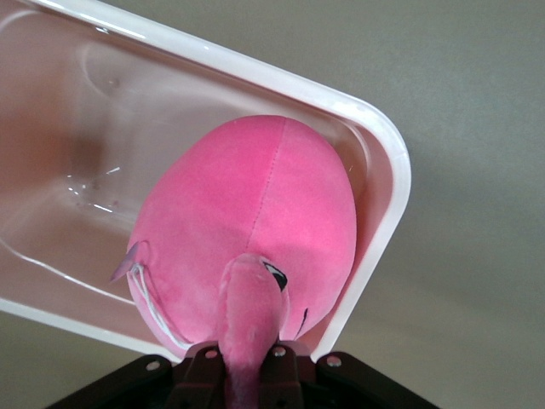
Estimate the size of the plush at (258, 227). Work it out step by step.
Real size ~ 14.8 cm
Endpoints: (166, 346), (325, 141)
Apparent size = sqrt((325 - 166)**2 + (346 - 141)**2) = 259 px
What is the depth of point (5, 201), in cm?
30.6
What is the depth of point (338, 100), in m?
0.195
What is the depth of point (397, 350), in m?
0.435
